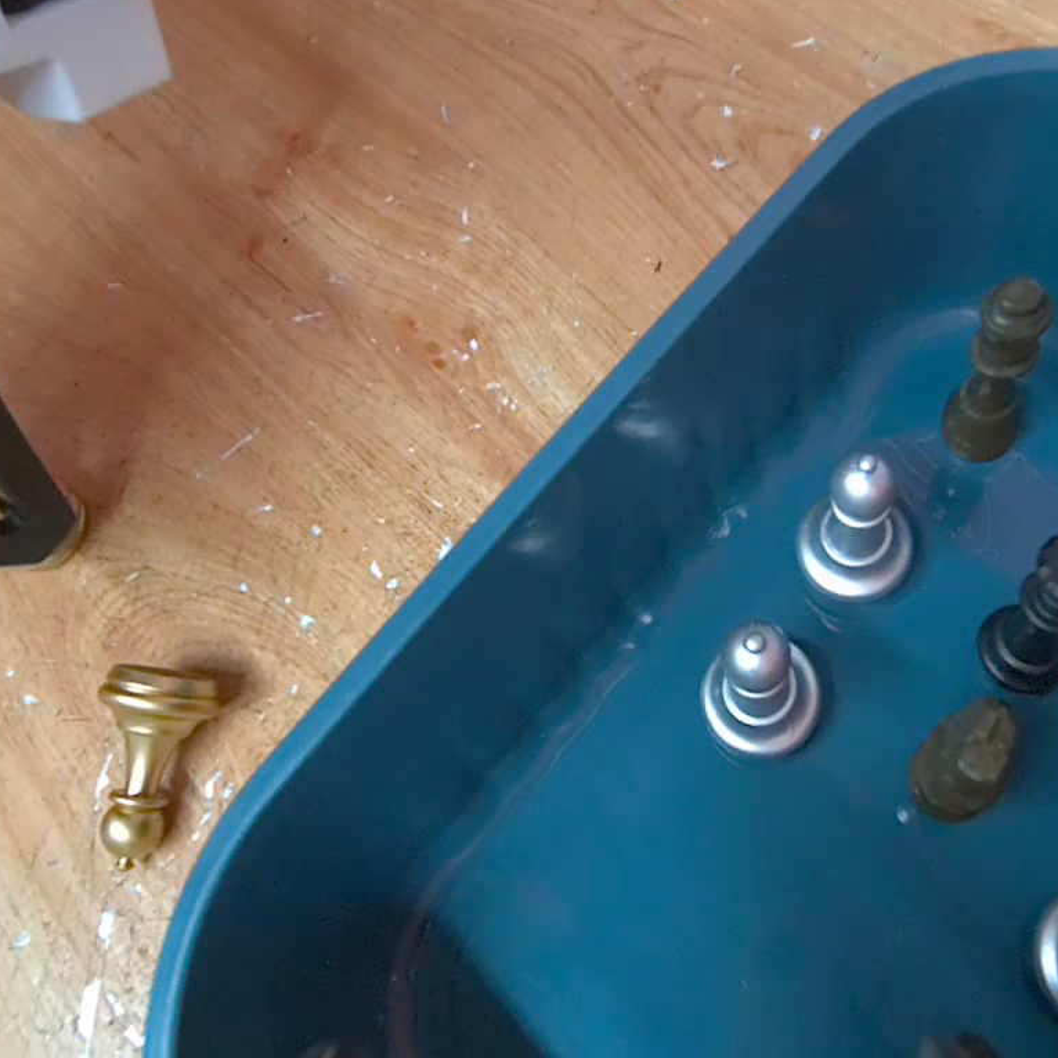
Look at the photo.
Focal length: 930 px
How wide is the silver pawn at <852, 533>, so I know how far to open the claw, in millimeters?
That'd be about 24mm.
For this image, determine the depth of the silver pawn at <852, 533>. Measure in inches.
It's roughly 8.0in from the lens.
